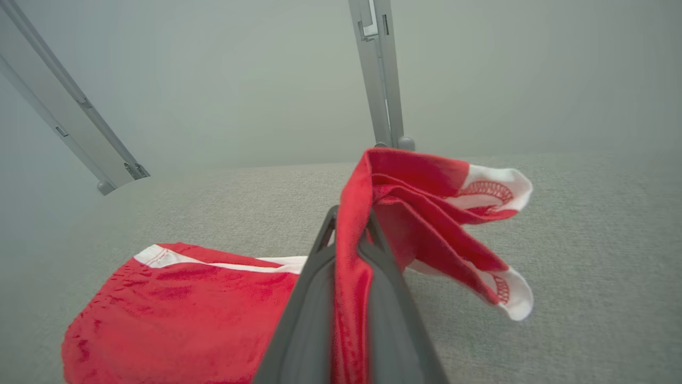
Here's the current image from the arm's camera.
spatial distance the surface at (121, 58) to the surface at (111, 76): 9.7 cm
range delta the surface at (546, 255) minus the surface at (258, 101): -44.5 cm
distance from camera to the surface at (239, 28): 52.2 cm
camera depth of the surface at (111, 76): 71.8 cm
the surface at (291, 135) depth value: 67.6 cm
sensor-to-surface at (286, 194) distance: 33.5 cm
